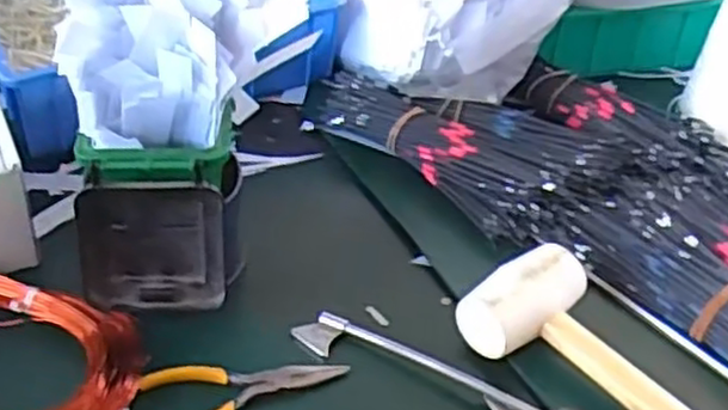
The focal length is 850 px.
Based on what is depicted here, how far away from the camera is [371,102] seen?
69.5cm

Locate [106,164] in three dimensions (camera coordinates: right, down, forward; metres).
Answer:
(-0.143, -0.023, 0.467)

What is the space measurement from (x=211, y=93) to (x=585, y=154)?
336 millimetres

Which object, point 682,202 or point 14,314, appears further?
point 682,202

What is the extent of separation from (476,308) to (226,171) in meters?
0.18

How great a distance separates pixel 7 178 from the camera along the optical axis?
0.53 m

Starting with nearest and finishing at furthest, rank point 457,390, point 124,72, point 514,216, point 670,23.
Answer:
point 124,72, point 457,390, point 514,216, point 670,23

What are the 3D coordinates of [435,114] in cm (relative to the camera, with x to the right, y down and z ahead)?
(5.9, -7.5, 70.1)

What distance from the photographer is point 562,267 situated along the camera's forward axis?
53.2cm

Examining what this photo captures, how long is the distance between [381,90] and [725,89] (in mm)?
302

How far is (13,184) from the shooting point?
53.4 centimetres

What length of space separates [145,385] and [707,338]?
0.35 metres

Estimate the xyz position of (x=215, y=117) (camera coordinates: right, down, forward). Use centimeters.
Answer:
(-8.5, -5.0, 47.8)

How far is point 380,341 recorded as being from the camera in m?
0.54

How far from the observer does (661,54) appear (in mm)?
847

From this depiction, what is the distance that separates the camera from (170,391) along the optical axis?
19.39 inches

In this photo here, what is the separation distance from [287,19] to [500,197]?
0.771 feet

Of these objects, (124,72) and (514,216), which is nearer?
(124,72)

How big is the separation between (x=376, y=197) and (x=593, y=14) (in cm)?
30.2

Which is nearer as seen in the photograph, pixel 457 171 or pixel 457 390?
pixel 457 390

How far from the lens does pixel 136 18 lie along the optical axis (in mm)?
446

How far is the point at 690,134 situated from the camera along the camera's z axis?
0.72m

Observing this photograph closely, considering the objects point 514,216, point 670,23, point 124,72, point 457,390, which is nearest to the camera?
point 124,72
